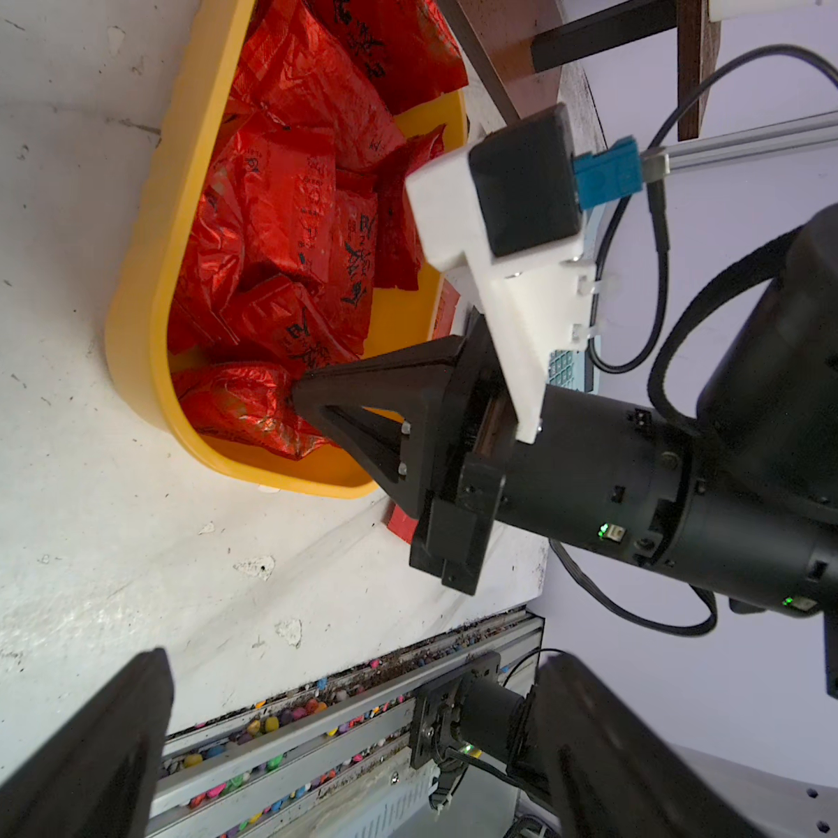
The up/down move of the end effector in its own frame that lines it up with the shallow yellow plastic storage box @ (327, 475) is 4 centimeters down.
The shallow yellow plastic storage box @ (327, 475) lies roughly 14 centimeters from the fingertips.
